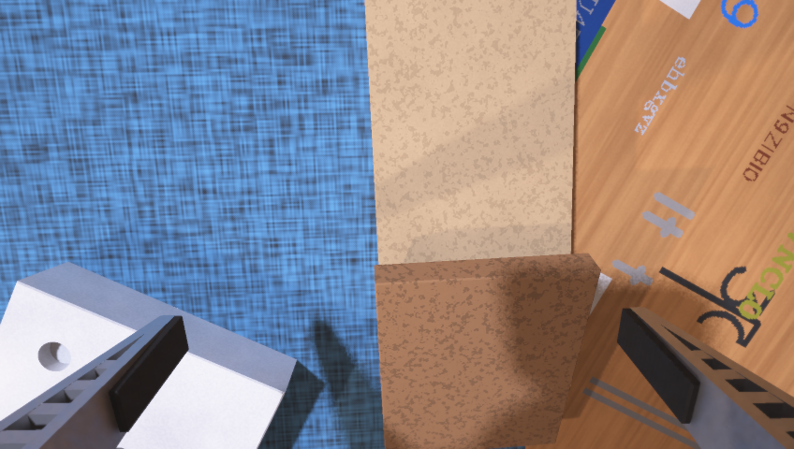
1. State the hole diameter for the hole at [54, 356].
~0.010m
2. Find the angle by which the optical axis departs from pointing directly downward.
~10°
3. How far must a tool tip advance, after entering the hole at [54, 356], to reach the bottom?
~0.006m
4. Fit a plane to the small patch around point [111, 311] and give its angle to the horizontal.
~90°
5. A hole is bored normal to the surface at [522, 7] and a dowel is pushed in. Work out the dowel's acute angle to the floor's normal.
~0°
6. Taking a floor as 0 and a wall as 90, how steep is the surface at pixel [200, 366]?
~1°
